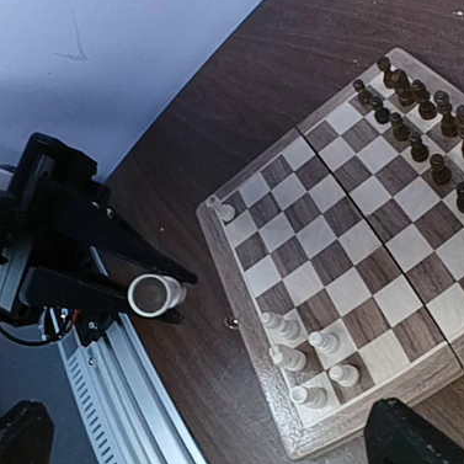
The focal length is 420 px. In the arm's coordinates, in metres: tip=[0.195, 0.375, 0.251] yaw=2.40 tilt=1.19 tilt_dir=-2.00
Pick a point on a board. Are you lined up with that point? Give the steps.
Board: at (345, 241)
Going straight down, the gripper lands at: (413, 444)
Gap right in the image ≈ -0.014 m
Gap up in the image ≈ 0.168 m
Image right, in the arm's axes = (cos(yaw), sin(yaw)) = (cos(2.40), sin(2.40)) = (-0.737, 0.675)
Image up, in the arm's axes = (-sin(yaw), cos(yaw)) = (-0.675, -0.737)
Move = gap right × image right + gap up × image up = -0.014 × (-0.737, 0.675) + 0.168 × (-0.675, -0.737) = (-0.103, -0.133) m
Target = tip + move = (0.195, 0.375) + (-0.103, -0.133) = (0.092, 0.242) m
Length of the move = √((-0.103)² + (-0.133)²) = 0.168 m
Lined up (within 0.02 m)? 0.168 ≥ 0.02, so no
